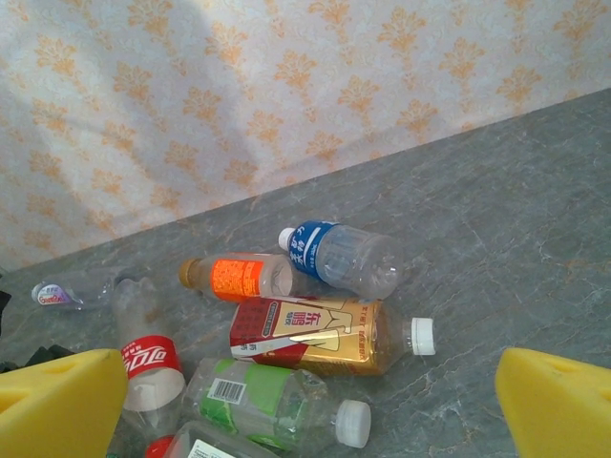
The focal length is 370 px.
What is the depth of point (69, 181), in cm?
61.1
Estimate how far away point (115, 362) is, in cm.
9.0
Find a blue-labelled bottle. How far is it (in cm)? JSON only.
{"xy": [359, 261], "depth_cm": 34.8}
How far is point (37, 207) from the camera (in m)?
0.646
